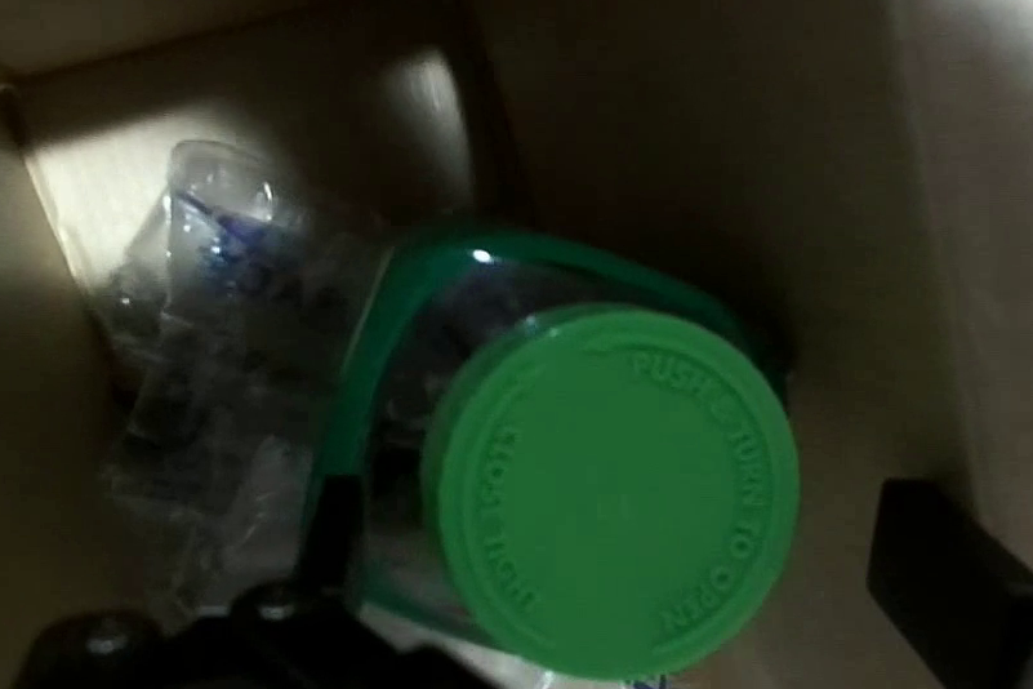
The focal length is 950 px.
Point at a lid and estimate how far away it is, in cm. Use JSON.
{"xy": [613, 461], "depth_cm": 14.1}
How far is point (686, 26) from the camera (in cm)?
17.5
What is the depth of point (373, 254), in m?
0.323
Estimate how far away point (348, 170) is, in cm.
33.4
